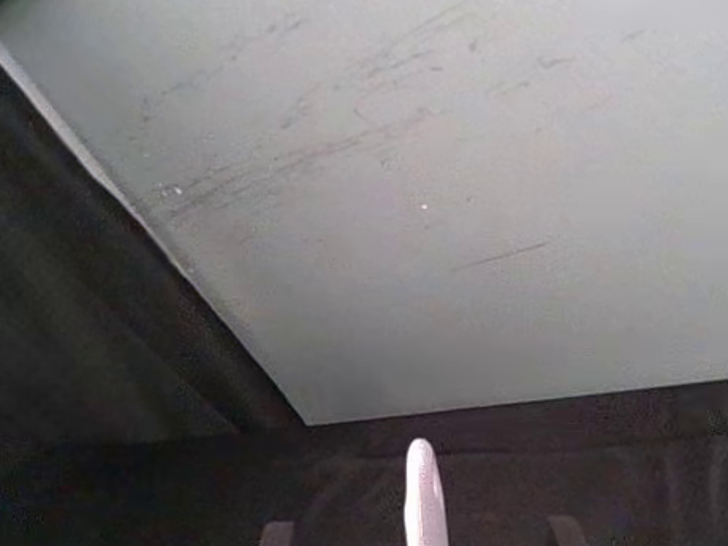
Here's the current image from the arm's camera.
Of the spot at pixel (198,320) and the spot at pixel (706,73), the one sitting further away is the spot at pixel (198,320).
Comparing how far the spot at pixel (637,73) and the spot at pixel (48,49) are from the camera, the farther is the spot at pixel (48,49).
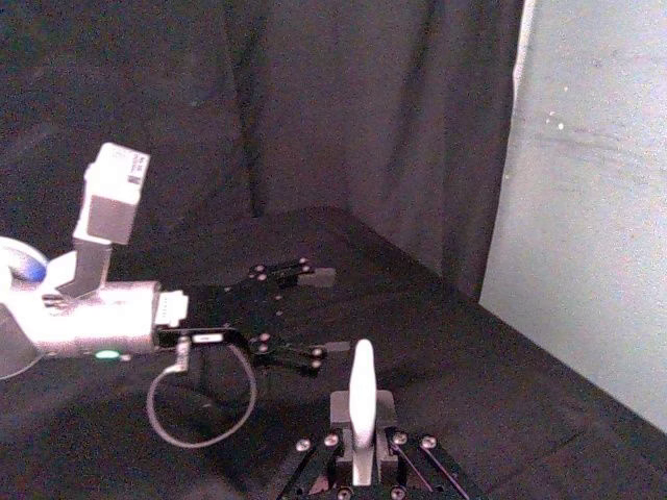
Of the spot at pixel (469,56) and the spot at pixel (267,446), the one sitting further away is the spot at pixel (469,56).
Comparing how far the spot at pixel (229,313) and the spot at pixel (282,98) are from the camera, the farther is the spot at pixel (282,98).
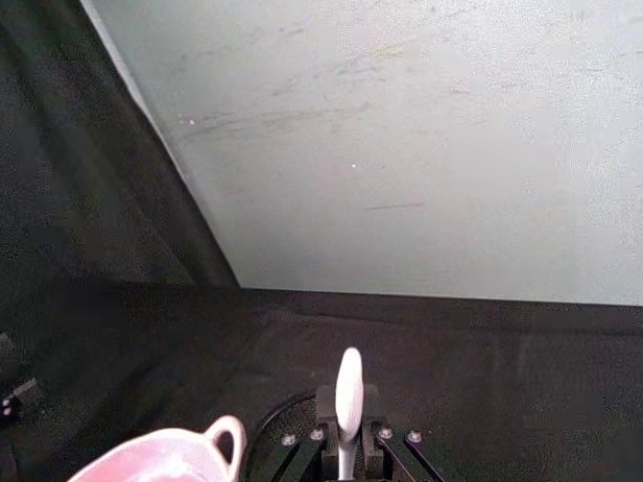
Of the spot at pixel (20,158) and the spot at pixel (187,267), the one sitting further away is the spot at pixel (187,267).
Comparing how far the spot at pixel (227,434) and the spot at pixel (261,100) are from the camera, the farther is the spot at pixel (261,100).
